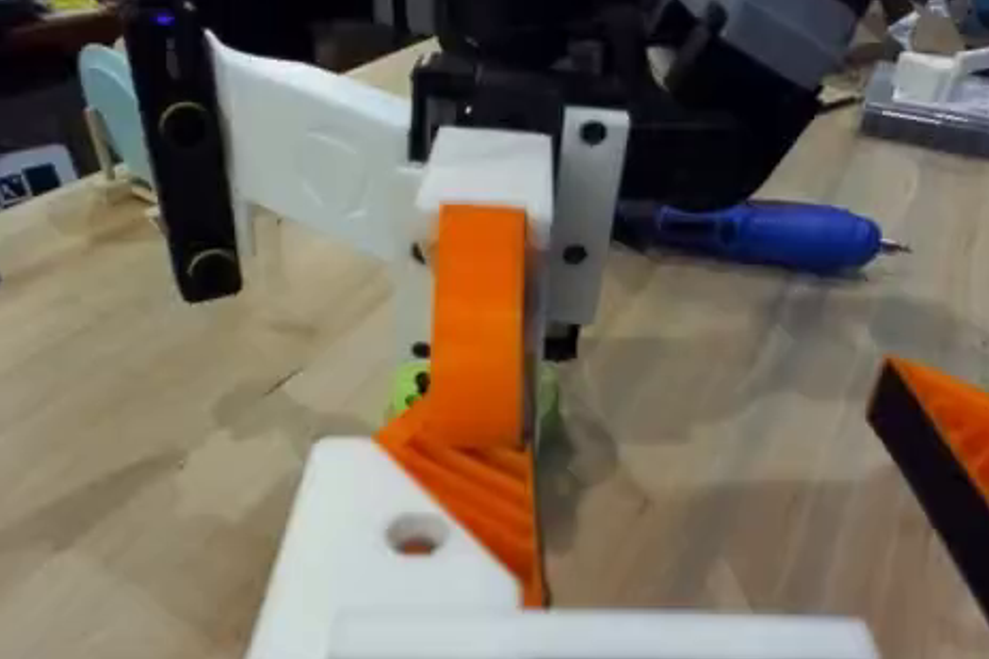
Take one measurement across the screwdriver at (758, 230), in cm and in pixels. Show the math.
Physical size ≈ 4.4 cm
Opposite edges: (756, 263), (761, 202)
Size in the image = √((761 − 756)² + (263 − 202)²) = 61 px
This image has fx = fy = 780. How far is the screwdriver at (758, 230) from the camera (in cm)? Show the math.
Depth = focal length × physical size ÷ size in the image = 780 × 4.4 ÷ 61 = 56.3 cm
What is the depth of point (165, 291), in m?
0.513
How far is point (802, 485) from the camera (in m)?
0.398
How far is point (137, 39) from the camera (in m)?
0.268
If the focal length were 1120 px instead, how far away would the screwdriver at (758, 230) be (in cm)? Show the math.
Depth = focal length × physical size ÷ size in the image = 1120 × 4.4 ÷ 61 = 80.8 cm
